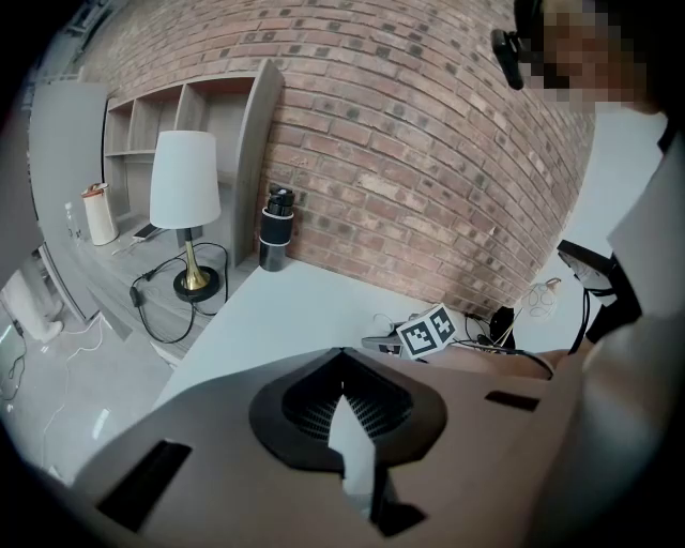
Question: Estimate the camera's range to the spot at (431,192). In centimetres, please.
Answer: 44.7 cm

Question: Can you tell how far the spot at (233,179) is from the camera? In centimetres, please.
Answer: 33.6 cm

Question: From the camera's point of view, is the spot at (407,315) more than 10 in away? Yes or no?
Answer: yes

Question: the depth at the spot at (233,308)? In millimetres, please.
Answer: 350 mm

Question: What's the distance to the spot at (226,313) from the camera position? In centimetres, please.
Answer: 33.2 cm

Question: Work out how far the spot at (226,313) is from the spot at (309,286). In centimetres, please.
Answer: 25.7 cm

